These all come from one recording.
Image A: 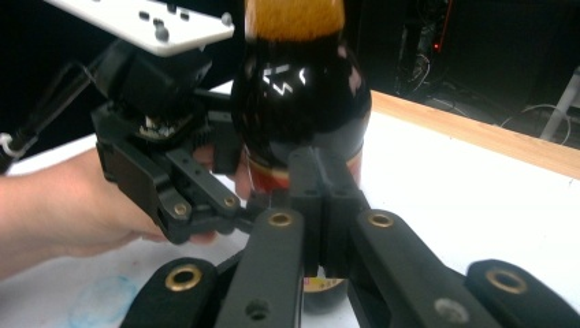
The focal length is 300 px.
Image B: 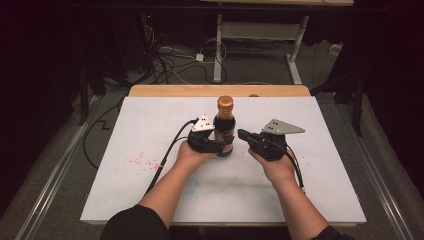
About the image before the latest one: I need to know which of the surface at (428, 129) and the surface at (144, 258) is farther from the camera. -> the surface at (428, 129)
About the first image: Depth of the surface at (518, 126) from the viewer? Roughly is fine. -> 1.48 meters
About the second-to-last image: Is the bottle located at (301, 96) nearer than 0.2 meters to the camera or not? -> yes
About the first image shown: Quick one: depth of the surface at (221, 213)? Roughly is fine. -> 0.14 meters
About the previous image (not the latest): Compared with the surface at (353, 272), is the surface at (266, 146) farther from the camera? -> yes
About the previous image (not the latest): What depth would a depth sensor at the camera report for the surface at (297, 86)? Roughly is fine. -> 0.12 meters
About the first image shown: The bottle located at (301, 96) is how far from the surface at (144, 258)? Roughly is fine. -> 0.22 meters
